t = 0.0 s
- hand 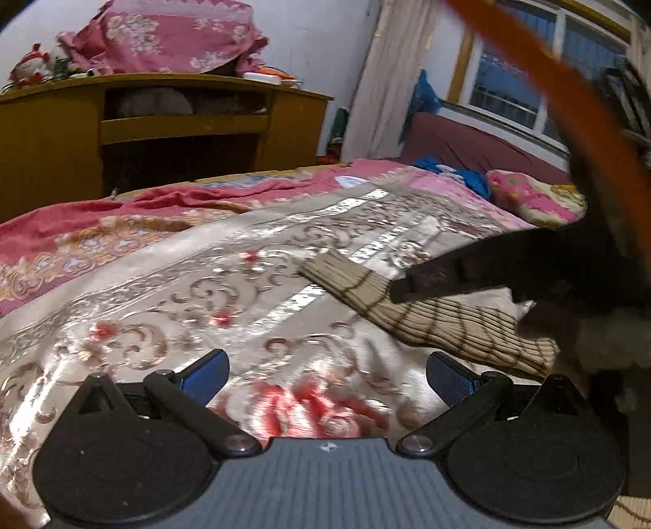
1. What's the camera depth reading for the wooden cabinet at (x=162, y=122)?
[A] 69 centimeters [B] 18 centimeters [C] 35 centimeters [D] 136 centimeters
[A] 69 centimeters
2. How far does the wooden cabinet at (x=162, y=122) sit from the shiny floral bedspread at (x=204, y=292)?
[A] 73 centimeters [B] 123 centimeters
[A] 73 centimeters
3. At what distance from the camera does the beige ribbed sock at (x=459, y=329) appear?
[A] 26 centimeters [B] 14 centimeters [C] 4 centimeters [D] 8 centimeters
[A] 26 centimeters
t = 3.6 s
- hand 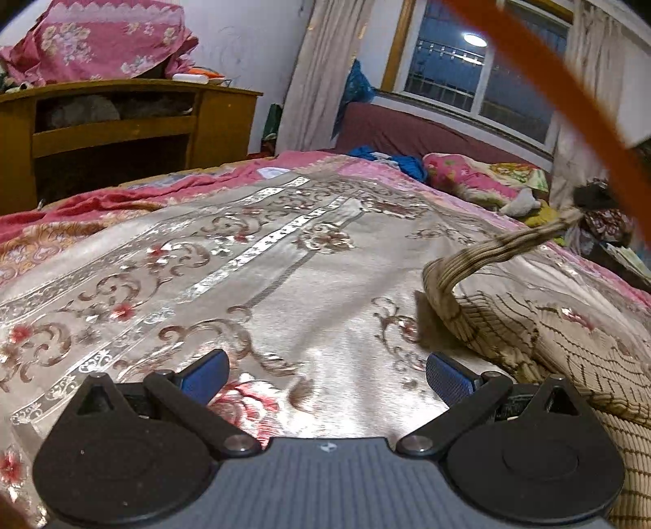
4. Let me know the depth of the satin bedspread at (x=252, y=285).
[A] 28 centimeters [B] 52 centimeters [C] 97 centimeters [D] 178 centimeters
[A] 28 centimeters
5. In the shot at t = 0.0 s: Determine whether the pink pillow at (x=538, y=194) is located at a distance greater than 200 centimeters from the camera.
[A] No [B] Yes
[A] No
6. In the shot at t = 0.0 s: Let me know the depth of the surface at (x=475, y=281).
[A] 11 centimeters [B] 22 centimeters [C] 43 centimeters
[A] 11 centimeters
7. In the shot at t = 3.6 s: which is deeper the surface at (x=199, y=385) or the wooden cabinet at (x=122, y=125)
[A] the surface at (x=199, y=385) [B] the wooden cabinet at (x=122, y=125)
[B] the wooden cabinet at (x=122, y=125)
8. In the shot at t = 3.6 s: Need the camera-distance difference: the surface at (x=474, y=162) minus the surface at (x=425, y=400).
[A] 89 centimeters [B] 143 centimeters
[B] 143 centimeters
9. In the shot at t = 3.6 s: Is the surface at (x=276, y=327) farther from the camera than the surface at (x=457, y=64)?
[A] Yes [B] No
[B] No
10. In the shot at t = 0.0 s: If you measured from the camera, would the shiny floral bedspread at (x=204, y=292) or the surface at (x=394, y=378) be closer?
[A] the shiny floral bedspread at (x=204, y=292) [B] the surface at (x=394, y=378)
[B] the surface at (x=394, y=378)
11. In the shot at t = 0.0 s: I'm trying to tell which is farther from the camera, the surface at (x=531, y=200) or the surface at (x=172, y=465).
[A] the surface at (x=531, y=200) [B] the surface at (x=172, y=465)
[A] the surface at (x=531, y=200)
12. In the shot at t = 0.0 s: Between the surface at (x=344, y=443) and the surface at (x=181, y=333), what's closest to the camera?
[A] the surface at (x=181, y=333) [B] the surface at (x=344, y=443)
[B] the surface at (x=344, y=443)
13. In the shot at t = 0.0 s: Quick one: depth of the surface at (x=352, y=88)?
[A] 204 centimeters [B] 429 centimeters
[A] 204 centimeters
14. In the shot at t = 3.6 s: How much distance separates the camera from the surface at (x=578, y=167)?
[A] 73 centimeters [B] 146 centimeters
[B] 146 centimeters
